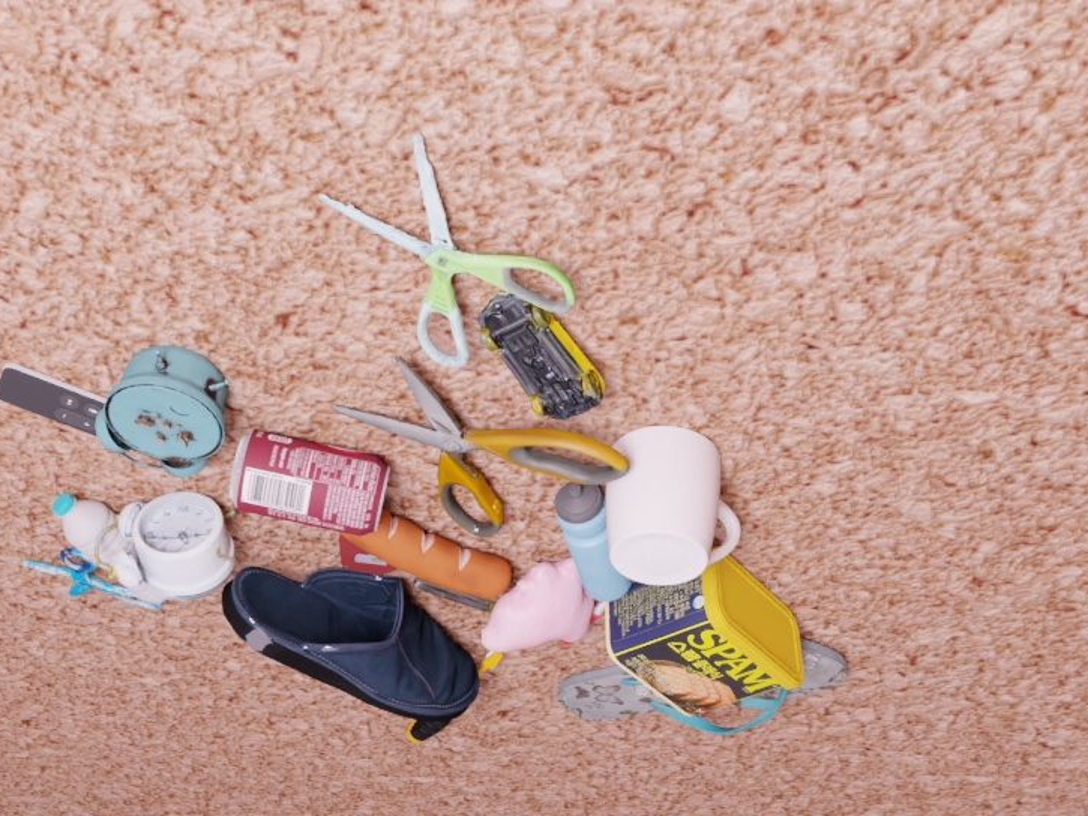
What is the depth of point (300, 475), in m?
1.013
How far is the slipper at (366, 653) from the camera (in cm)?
117.2
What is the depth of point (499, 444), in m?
0.993
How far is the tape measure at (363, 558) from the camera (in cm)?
114.9
